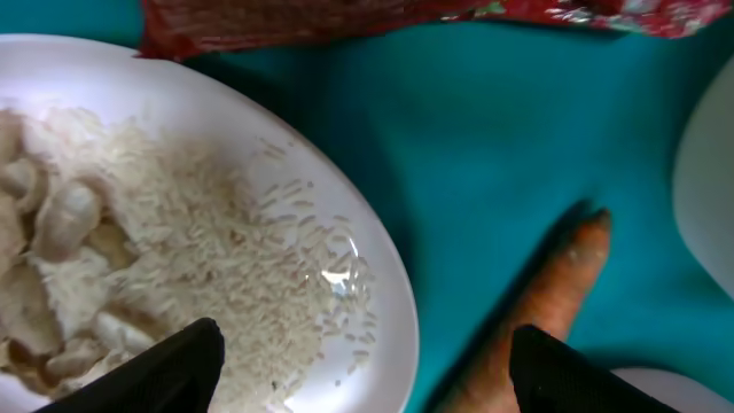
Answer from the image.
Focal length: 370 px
1. Would turning the camera right swing it toward or away from the orange carrot?
(1) toward (2) away from
1
2. To nudge the orange carrot with the gripper, which way should the gripper head, right or left, from the camera's view?
(1) left (2) right
2
